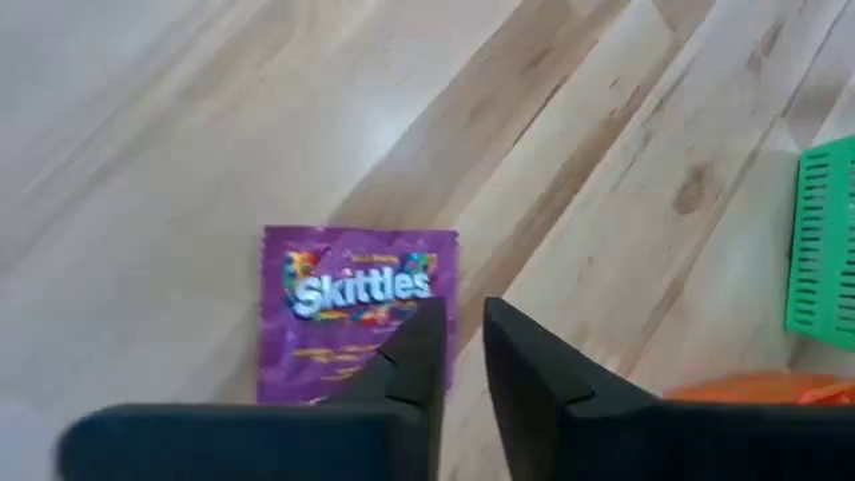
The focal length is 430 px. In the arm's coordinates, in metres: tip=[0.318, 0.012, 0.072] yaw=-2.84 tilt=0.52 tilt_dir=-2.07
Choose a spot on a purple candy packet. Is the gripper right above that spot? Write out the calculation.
Purple candy packet: pixel (350, 307)
Where the gripper would land: (382, 290)
Error right in the picture ≈ -0.014 m
Error up in the picture ≈ -0.007 m
Picture right, in the arm's axes = (cos(yaw), sin(yaw)) = (cos(-2.84), sin(-2.84)) = (-0.955, -0.297)
Picture up, in the arm's axes = (-sin(yaw), cos(yaw)) = (0.297, -0.955)
Move = error right × picture right + error up × picture up = -0.014 × (-0.955, -0.297) + (-0.007) × (0.297, -0.955) = (0.011, 0.011) m
Target = tip + move = (0.318, 0.012) + (0.011, 0.011) = (0.329, 0.023) m
Distance to move = √(0.011² + 0.011²) = 0.016 m
Lined up (within 0.02 m)? 0.016 < 0.02, so yes
